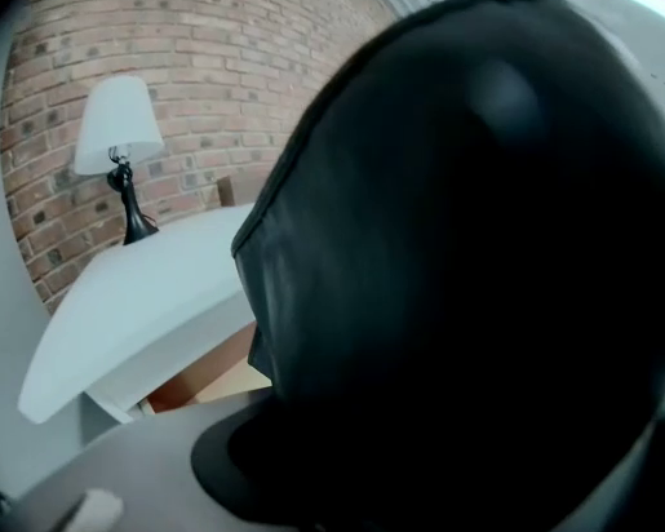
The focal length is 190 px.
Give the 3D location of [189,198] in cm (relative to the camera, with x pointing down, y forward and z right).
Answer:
(-22.4, 56.0, -46.3)

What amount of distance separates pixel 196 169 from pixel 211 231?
0.43 m

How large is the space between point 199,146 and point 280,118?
36.9 centimetres

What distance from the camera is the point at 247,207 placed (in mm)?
528

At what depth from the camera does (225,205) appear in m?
0.62

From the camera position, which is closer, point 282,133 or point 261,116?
point 261,116

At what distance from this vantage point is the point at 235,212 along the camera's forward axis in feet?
1.55

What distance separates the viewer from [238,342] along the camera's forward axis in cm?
30.2

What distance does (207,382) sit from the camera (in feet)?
0.86

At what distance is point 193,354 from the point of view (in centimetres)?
17.2

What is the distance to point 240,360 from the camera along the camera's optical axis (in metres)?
0.31

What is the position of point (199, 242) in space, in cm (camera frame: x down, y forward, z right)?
(-3.7, 25.7, -18.9)

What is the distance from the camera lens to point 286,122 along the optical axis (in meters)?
0.76

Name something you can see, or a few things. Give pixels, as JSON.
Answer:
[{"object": "umbrella", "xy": [491, 284]}]

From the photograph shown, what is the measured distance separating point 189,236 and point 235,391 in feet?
0.87

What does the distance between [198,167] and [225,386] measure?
644 mm
